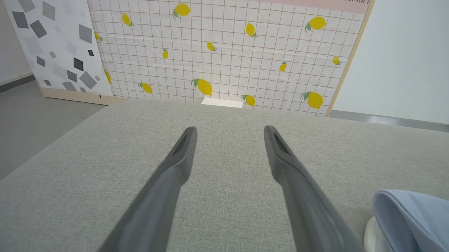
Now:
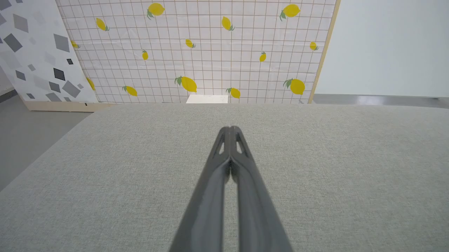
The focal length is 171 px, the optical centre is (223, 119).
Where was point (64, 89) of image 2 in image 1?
[80, 79]
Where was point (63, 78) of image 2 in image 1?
[81, 68]
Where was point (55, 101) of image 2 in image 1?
[70, 90]
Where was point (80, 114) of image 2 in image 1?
[93, 106]
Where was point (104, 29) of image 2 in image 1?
[129, 24]
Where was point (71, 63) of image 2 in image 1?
[92, 54]
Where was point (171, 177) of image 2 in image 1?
[194, 179]
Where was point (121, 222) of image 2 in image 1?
hidden
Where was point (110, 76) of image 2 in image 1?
[128, 71]
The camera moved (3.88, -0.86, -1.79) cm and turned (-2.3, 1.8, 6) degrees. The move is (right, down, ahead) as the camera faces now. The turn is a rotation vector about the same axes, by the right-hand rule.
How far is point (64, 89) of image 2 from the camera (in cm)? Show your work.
Same point in image 1: (80, 79)
Lens distortion: too large to triangulate
Depth ≈ 99.8 cm
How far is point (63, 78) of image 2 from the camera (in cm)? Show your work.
Same point in image 1: (81, 68)
Lens distortion: too large to triangulate
Depth ≈ 95.5 cm
